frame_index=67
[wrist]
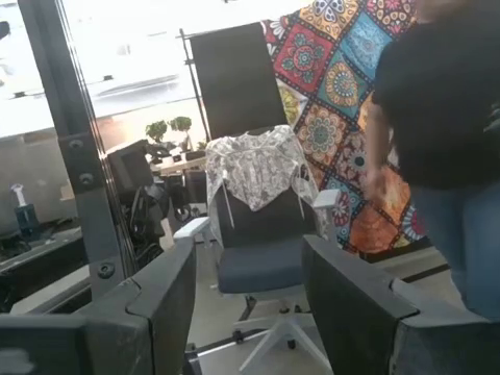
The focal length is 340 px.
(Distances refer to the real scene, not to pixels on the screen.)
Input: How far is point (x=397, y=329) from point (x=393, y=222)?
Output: 2.38 metres
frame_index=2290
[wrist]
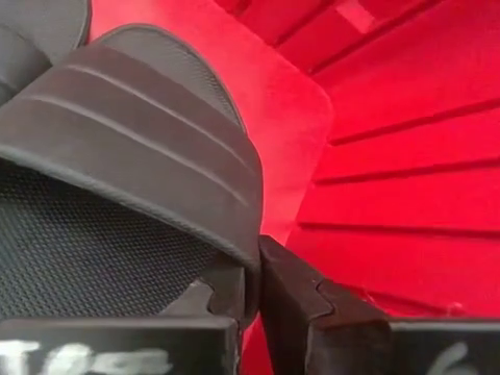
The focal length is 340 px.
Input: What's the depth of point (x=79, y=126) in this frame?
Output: 0.08 metres
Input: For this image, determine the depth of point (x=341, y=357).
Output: 0.05 metres
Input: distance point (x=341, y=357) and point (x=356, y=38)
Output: 0.19 metres
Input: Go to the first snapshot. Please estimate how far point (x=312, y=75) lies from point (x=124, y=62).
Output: 2.35 metres
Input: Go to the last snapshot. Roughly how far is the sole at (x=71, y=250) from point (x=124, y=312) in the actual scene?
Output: 0.03 metres
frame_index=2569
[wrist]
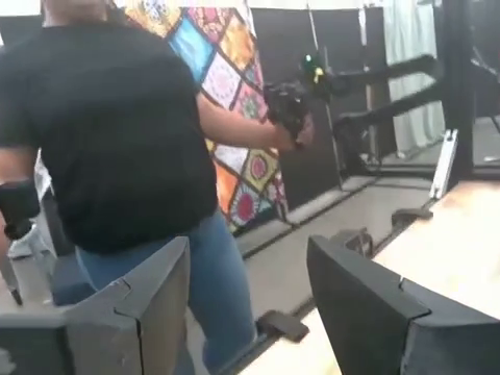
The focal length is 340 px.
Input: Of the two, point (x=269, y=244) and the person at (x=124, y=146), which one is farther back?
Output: Point (x=269, y=244)
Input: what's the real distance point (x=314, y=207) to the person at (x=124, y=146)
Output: 2.69 metres
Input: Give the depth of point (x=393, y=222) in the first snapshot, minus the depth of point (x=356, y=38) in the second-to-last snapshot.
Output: 2.06 metres
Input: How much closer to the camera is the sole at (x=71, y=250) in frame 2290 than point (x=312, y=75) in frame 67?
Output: 1.93 metres
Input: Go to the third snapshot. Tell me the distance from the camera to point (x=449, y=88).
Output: 0.71 metres
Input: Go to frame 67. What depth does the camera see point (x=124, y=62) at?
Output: 3.51 metres
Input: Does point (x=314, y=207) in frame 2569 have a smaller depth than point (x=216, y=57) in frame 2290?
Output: No
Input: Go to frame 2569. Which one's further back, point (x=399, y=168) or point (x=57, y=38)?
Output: Point (x=399, y=168)
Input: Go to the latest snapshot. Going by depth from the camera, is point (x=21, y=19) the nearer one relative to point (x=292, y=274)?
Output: Yes
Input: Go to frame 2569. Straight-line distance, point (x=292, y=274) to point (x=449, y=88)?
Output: 1.58 metres
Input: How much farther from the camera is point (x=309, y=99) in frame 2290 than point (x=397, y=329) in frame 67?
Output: 0.18 metres
